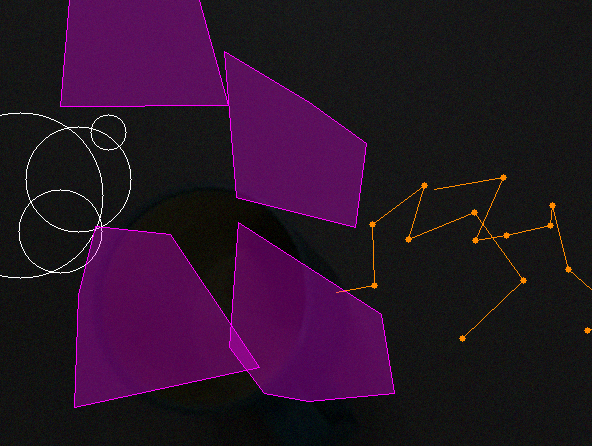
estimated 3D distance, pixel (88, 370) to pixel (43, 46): 16.9 cm.
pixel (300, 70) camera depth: 43.0 cm.
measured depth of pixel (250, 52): 43.8 cm.
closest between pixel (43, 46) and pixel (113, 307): Pixel (113, 307).
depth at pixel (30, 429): 42.2 cm.
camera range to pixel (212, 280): 41.3 cm.
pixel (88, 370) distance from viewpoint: 42.2 cm.
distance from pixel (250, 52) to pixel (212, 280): 11.5 cm.
